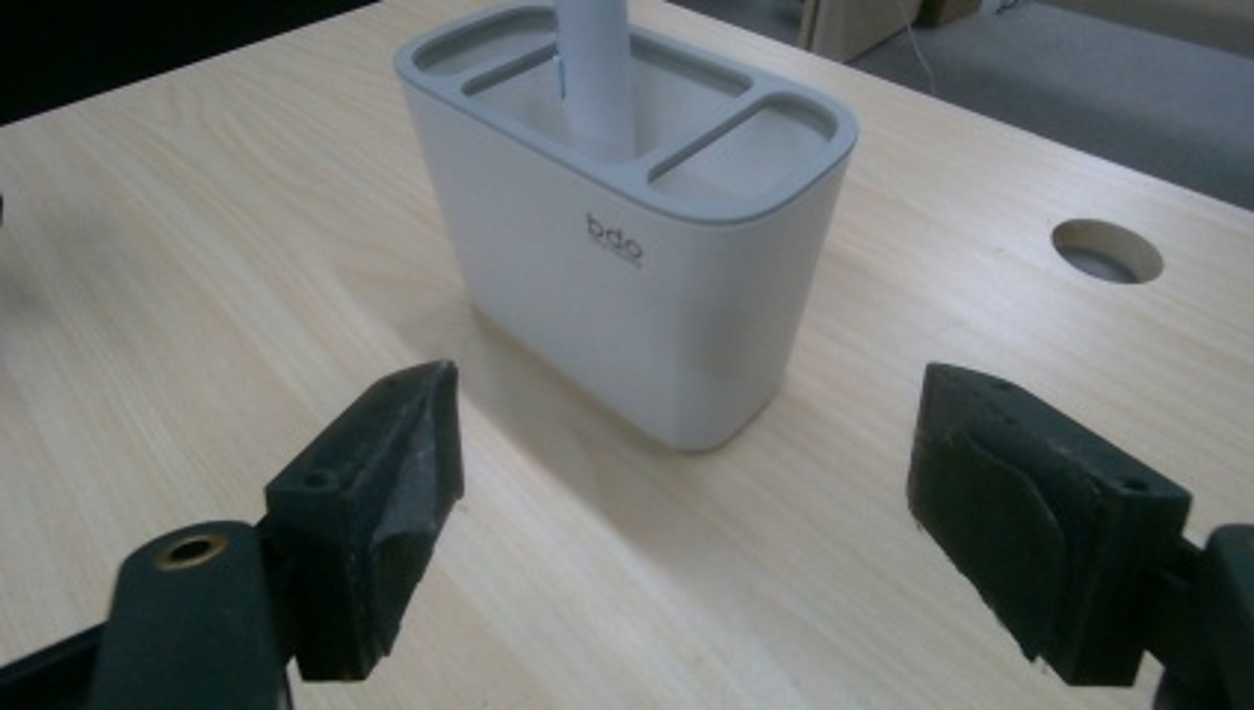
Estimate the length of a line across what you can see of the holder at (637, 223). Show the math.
True span ~ 14.2 cm
Edges: (411, 113), (805, 296)
Apparent span = sqrt((805 - 411)**2 + (296 - 113)**2) = 434 px
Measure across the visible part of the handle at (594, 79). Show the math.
True span ~ 2.3 cm
Edges: (560, 81), (630, 77)
Apparent span = sqrt((630 - 560)**2 + (81 - 77)**2) = 70 px
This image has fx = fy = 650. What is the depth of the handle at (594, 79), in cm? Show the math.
Distance from the camera = focal length * true span / apparent span = 650 * 2.3 / 70 = 21.4 cm
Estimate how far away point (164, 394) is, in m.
0.267
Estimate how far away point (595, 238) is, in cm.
18.2
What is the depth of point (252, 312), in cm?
29.5
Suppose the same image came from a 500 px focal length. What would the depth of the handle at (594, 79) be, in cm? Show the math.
Distance from the camera = focal length * true span / apparent span = 500 * 2.3 / 70 = 16.4 cm
